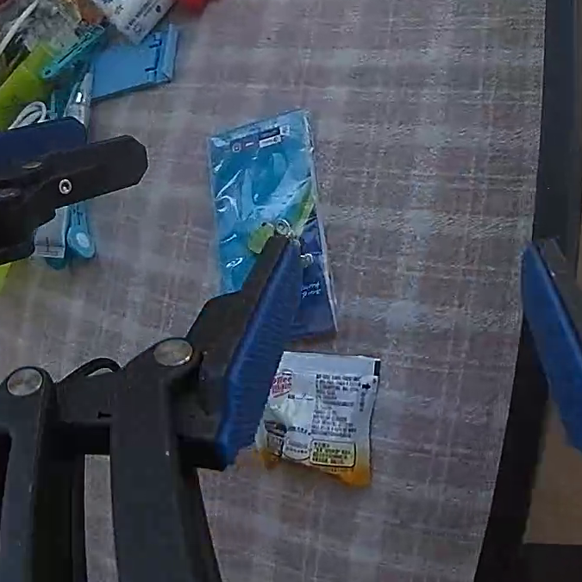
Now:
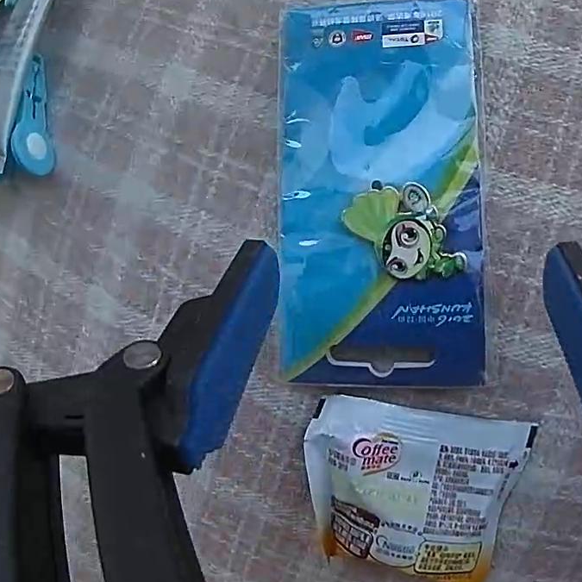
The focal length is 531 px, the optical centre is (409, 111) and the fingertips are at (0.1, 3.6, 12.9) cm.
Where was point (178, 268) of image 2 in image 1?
[171, 296]
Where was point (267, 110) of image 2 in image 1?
[207, 196]
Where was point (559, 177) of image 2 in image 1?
[367, 202]
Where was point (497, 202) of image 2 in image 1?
[333, 223]
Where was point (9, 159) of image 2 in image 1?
[67, 249]
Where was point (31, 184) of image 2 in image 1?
[82, 264]
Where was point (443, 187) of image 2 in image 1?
[297, 219]
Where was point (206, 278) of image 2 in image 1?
[188, 297]
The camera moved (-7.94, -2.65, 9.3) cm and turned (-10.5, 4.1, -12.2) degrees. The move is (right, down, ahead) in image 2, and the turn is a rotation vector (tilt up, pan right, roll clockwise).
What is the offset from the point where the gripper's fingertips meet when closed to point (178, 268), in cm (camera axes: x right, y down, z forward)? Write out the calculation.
Match in image 1: (171, 296)
Lens distortion: too large to triangulate
Depth: about 14.3 cm
Right of the camera: about -6.9 cm
Down from the camera: about 4.7 cm
From the fingertips = (right, down, depth) - fingertips = (-6.9, 4.7, 14.3) - (0.1, 3.6, 12.9) = (-7.0, 1.1, 1.4) cm
Between the fingers? no
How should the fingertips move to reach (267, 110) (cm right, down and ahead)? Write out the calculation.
Match in image 1: (207, 196)
Lens distortion: too large to triangulate
Depth: about 15.3 cm
Right of the camera = (x - centre x) * depth / focal length = (267 - 409) * 15.3 / 531 = -4.1 cm
Down from the camera = (y - centre y) * depth / focal length = (110 - 111) * 15.3 / 531 = 0.0 cm
From the fingertips = (right, down, depth) - fingertips = (-4.1, 0.0, 15.3) - (0.1, 3.6, 12.9) = (-4.2, -3.6, 2.4) cm
Between the fingers? no
